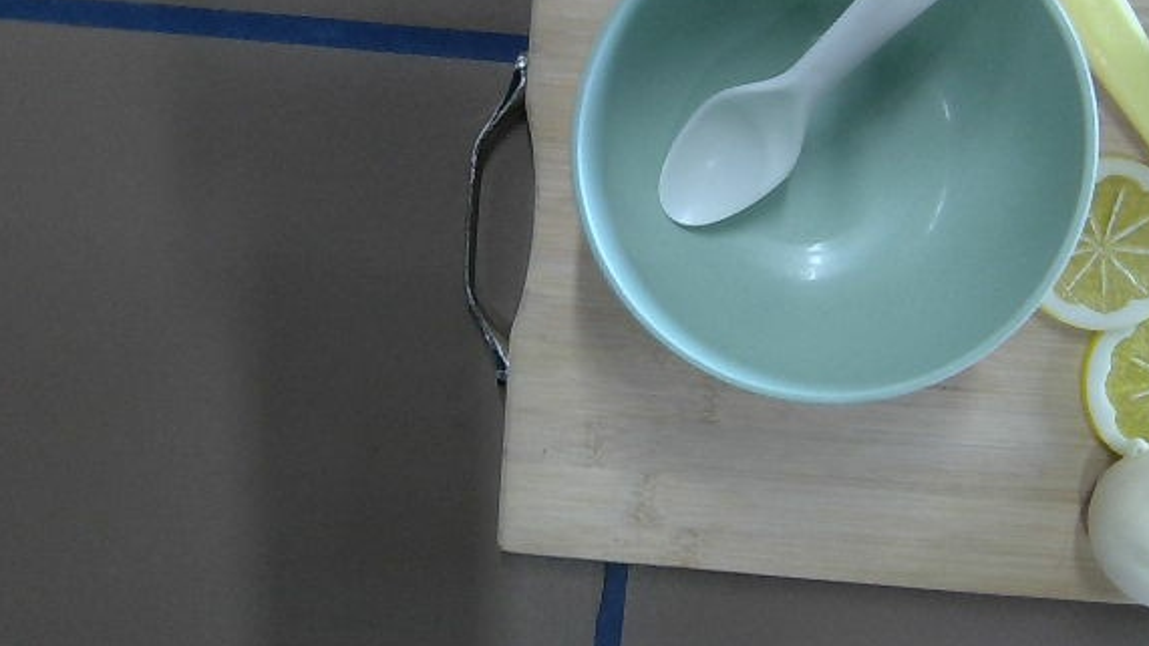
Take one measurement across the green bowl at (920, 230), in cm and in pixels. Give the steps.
Real span ≈ 13.6 cm
Opposite edges: (615, 15), (1055, 279)
Apparent span = sqrt((1055 - 615)^2 + (279 - 15)^2) = 513 px
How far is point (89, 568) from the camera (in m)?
0.352
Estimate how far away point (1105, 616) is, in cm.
33.9
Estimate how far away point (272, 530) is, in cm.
34.8
